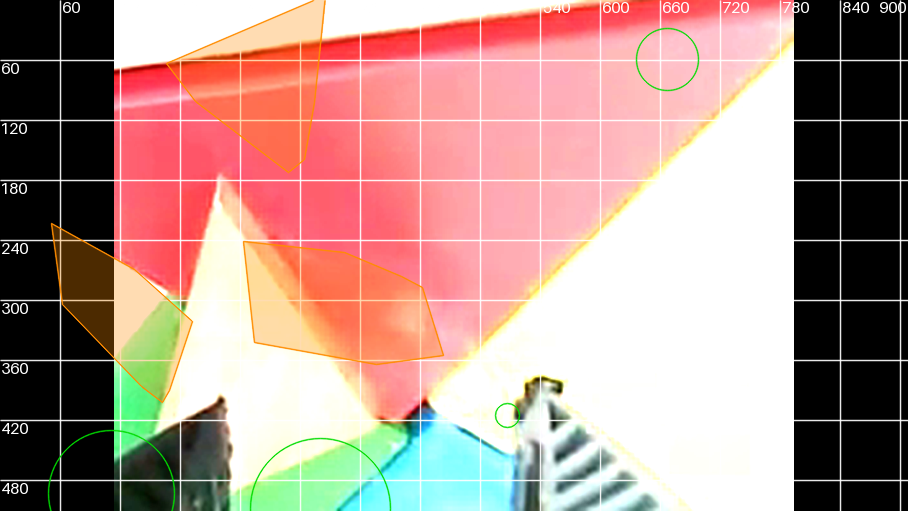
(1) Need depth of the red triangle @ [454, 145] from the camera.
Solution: 4.9 inches
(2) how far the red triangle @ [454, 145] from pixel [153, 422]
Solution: 2.1 inches
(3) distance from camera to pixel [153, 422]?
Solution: 5.6 inches
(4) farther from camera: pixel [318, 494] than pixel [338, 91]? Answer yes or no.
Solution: yes
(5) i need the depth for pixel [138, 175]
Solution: 4.8 inches
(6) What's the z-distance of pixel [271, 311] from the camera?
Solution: 5.1 inches
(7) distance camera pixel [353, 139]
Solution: 4.8 inches
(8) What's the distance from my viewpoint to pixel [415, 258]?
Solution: 5.2 inches
